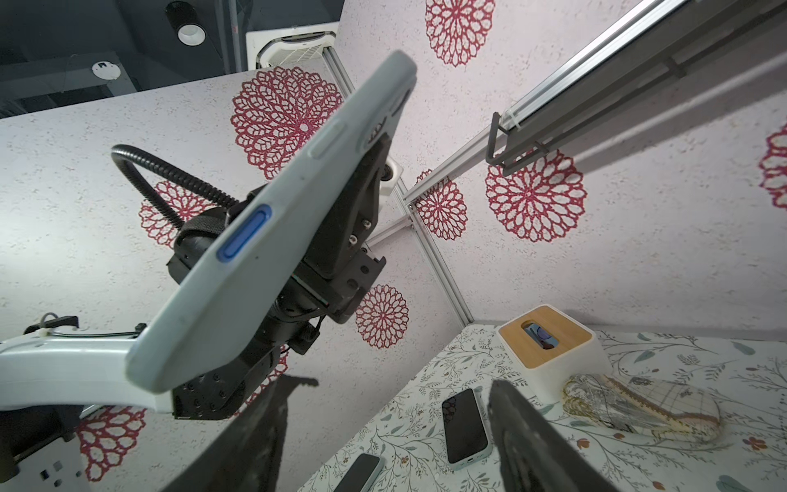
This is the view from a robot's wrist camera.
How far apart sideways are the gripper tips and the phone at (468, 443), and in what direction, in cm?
12.4cm to the right
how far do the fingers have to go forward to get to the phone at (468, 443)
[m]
0.199m
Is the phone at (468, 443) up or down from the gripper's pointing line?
down
